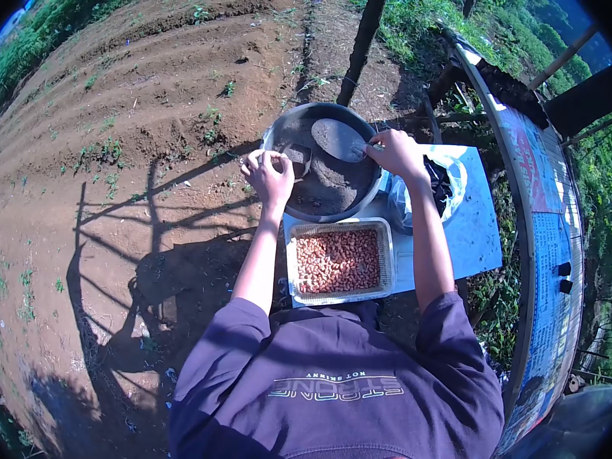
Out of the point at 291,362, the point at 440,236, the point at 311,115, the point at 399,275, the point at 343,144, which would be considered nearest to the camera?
the point at 291,362

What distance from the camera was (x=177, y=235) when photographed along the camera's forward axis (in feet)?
3.806

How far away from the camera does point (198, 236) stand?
1180 mm

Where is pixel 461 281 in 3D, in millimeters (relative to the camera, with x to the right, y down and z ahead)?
(764, 249, 947)

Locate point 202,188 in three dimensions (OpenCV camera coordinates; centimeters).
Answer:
(-64.6, -26.2, 136.4)

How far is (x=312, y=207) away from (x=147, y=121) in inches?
60.06

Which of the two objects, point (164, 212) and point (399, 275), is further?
point (164, 212)

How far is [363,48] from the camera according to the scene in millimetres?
825

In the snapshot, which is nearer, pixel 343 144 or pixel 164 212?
pixel 343 144

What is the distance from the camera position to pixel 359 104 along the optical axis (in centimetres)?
144.4

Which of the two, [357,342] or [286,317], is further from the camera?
[286,317]

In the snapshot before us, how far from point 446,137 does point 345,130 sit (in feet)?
4.498

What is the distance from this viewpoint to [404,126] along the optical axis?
140.7 cm

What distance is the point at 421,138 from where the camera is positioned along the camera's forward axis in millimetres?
1440

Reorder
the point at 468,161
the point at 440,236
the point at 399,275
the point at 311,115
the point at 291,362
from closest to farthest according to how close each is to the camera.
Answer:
the point at 291,362 < the point at 440,236 < the point at 311,115 < the point at 399,275 < the point at 468,161

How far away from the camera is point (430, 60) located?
1449 mm

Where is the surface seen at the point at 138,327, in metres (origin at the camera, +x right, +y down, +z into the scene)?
(-1.017, 0.595, 1.071)

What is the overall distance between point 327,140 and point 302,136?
0.330 ft

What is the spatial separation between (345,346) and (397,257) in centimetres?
37.9

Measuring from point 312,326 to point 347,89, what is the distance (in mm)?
1224

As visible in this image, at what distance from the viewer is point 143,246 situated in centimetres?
110.1

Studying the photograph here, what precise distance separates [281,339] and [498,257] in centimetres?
83.3

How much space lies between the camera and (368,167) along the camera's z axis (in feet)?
1.759
